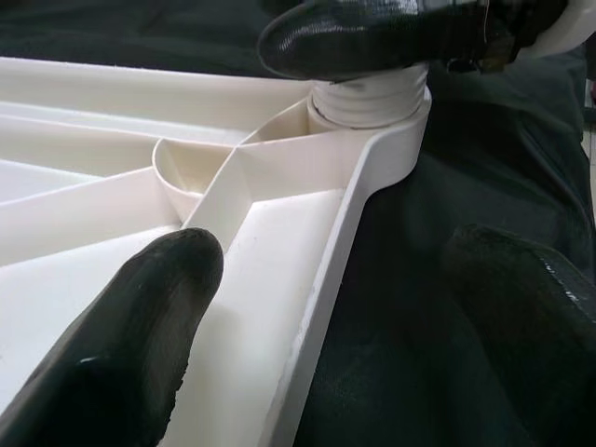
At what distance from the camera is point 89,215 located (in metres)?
0.140

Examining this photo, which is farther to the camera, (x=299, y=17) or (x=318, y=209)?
(x=318, y=209)

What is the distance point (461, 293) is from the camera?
0.299 ft

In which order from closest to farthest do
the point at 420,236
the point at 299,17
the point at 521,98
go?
the point at 299,17 < the point at 420,236 < the point at 521,98

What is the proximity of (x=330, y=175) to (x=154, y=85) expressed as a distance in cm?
9.9

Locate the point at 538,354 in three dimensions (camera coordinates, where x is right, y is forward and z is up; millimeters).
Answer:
(41, 64, -23)

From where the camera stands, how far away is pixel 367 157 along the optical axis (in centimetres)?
12.7

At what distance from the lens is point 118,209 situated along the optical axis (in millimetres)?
140

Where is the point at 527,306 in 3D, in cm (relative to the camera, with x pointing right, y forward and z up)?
(4.1, 6.7, -1.5)

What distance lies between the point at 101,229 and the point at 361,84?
0.364 ft

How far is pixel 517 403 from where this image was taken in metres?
0.068

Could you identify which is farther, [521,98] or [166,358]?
[521,98]

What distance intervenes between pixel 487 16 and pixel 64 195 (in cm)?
14.9

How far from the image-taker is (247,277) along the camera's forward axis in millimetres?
134

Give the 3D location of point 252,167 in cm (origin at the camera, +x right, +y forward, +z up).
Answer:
(-1.8, 14.3, 2.1)

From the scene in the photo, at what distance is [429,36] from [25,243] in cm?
16.0

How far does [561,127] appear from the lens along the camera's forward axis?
17.2 centimetres

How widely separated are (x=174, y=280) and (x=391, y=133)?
0.306ft

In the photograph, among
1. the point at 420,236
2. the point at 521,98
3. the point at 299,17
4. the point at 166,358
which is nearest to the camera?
the point at 166,358

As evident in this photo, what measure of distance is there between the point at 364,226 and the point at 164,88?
11.5 centimetres

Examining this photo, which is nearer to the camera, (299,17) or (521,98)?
(299,17)

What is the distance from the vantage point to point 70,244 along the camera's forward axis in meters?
0.149

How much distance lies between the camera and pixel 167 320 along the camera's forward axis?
66mm
